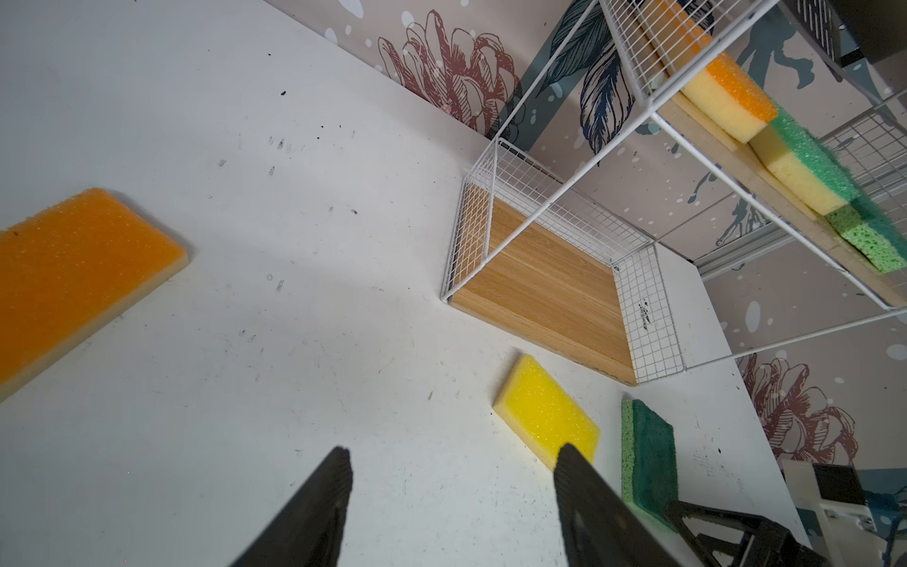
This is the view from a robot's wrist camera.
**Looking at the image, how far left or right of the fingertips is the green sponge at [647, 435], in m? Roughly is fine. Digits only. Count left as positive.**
-0.24

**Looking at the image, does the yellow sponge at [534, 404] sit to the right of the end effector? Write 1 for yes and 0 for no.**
1

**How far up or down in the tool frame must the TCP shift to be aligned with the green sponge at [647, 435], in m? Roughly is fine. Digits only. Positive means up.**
-0.25

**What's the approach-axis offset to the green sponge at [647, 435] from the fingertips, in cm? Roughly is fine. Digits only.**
20

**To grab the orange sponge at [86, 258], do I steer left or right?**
left

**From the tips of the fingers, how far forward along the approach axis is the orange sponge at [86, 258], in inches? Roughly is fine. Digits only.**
5

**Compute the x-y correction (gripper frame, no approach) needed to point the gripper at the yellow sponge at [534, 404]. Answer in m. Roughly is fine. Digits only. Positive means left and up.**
-0.09, -0.16

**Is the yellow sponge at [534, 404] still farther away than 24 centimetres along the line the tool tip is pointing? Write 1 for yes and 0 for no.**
0

